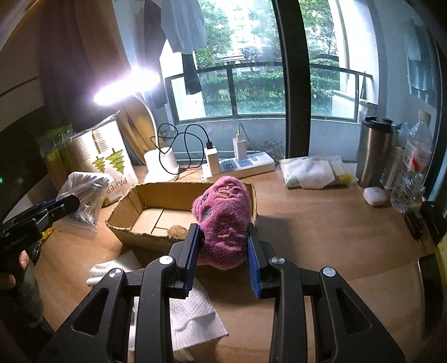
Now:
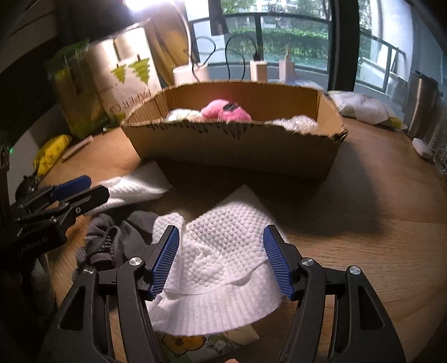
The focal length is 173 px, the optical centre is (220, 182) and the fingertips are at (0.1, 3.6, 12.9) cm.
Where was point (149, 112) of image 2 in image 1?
[126, 207]
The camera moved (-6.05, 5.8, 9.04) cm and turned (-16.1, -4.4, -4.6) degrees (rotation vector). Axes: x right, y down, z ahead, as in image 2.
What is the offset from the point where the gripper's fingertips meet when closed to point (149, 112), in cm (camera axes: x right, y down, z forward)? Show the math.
In image 1: (126, 207)
Lens distortion: too large to triangulate
Depth ~ 24.5 cm
Right of the camera ~ -11.3 cm
Down from the camera ~ -11.3 cm
From the fingertips = (right, down, depth) - fingertips = (-11.3, -11.3, 24.5) - (0.1, 3.6, 12.9) = (-11.4, -14.9, 11.6) cm
Between the fingers? no
